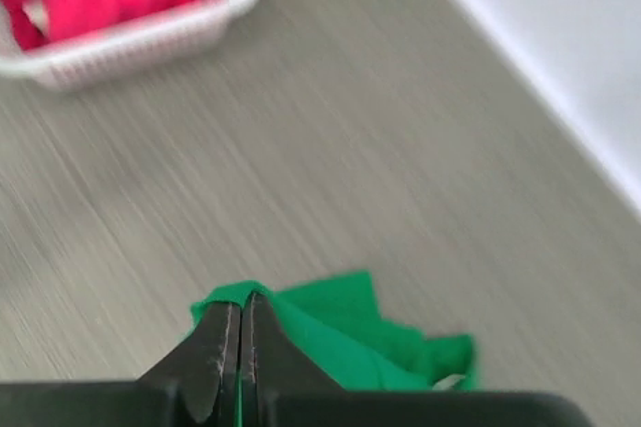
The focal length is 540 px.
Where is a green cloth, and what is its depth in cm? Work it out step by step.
Position in the image: (331, 317)
Endpoints: (246, 281), (475, 382)
Apparent size = sqrt((475 - 246)^2 + (382 - 281)^2) = 250 px
True size: about 23.6 cm
Distance = focal length * true size / apparent size = 540 * 23.6 / 250 = 51.0 cm
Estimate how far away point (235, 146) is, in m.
0.56
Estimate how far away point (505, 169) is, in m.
0.57
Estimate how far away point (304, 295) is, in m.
0.52
